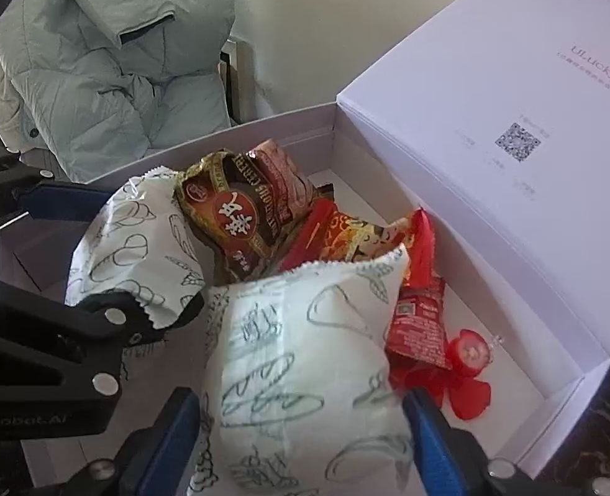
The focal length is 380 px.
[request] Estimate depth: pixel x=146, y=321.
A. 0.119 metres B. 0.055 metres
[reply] A. 0.119 metres
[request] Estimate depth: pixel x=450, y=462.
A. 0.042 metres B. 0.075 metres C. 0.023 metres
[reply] B. 0.075 metres
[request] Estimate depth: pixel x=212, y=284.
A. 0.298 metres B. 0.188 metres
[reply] B. 0.188 metres
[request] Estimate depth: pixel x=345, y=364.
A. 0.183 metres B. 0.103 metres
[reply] B. 0.103 metres
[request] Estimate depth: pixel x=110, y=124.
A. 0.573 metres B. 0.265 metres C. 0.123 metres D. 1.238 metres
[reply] A. 0.573 metres
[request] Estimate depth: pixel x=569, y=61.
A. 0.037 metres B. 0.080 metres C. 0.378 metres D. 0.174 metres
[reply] D. 0.174 metres
